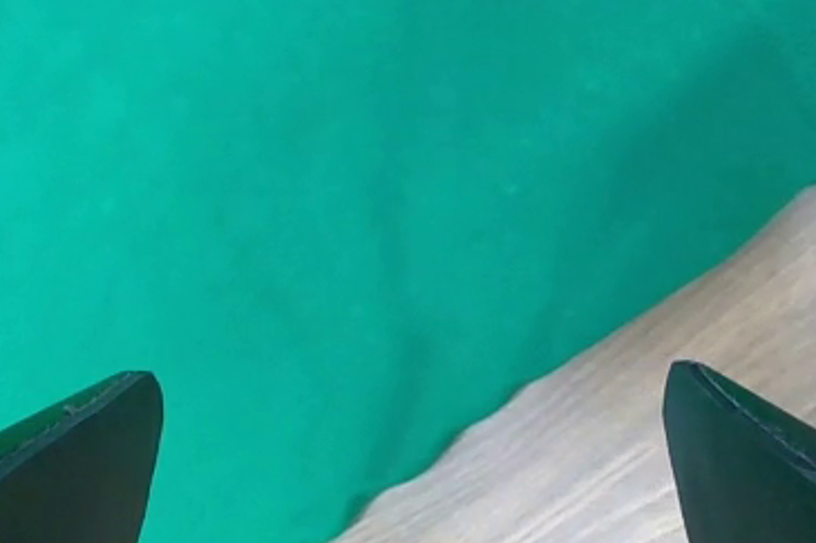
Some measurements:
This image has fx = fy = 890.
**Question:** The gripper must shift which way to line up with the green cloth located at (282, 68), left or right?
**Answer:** left

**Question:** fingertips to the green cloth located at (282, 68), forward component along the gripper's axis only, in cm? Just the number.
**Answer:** 12.0

